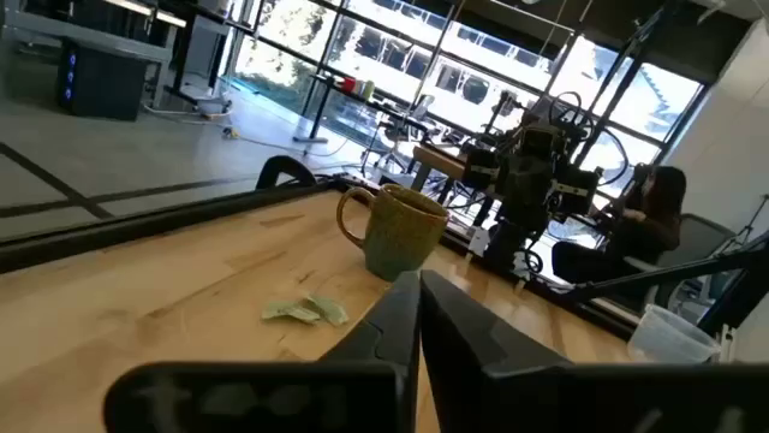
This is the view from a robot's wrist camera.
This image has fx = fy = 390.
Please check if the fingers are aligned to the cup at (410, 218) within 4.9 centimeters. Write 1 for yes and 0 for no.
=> 0
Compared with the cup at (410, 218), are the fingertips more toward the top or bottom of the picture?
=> Bottom
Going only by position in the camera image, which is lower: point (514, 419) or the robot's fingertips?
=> Point (514, 419)
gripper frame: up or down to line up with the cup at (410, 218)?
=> Down
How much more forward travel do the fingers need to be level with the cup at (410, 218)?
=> Approximately 37.3 centimeters
